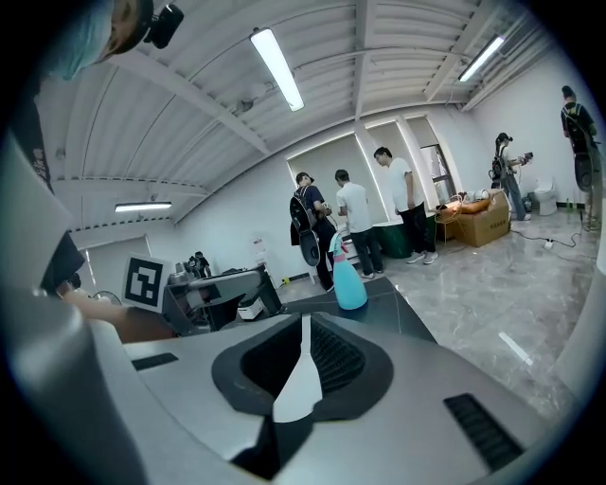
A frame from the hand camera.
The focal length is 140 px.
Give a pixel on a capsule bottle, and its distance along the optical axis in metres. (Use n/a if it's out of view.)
n/a
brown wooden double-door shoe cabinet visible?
No
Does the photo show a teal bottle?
Yes
